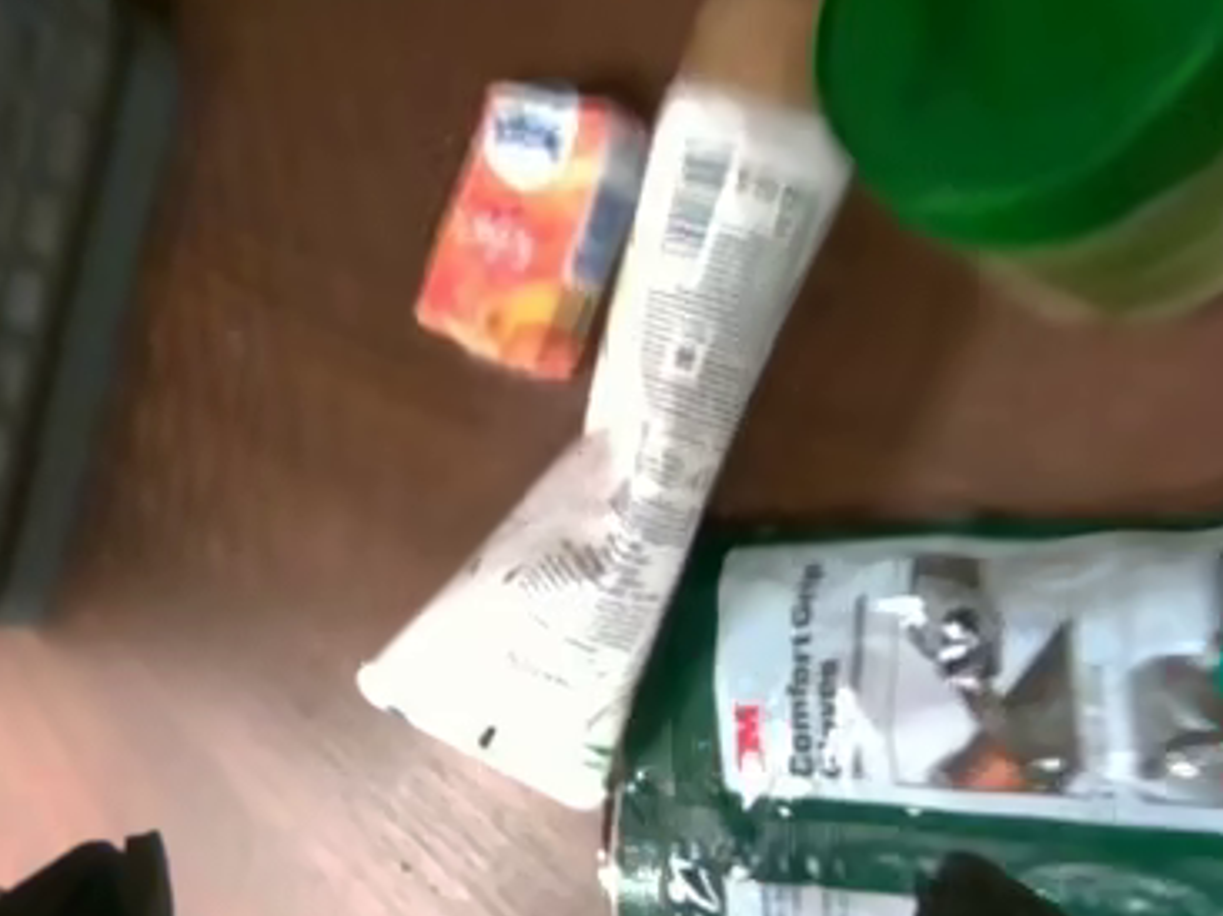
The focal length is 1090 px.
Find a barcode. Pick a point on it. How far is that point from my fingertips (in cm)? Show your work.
Where the fingertips would meet: at (512, 912), depth: about 9.5 cm
Barcode: at (706, 165), depth: about 24.4 cm
Ahead = object depth - fingertip depth = 24.4 - 9.5 = 14.9 cm
Right of the fingertips: about 4.3 cm
Down from the fingertips: about -11.3 cm
Total distance = sqrt(ahead^2 + right^2 + down^2) = sqrt(14.9^2 + 4.3^2 + (-11.3)^2) = 19.2 cm
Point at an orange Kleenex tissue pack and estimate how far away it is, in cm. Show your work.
Position in the image: (542, 202)
Edge pixels: (489, 358), (581, 93)
Size in the image = sqrt((581 - 489)^2 + (358 - 93)^2) = 281 px
Real size: about 7.9 cm
Distance from the camera = focal length * real size / size in the image = 1090 * 7.9 / 281 = 30.6 cm
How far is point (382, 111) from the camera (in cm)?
40.8
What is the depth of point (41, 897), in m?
0.078
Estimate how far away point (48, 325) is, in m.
0.509
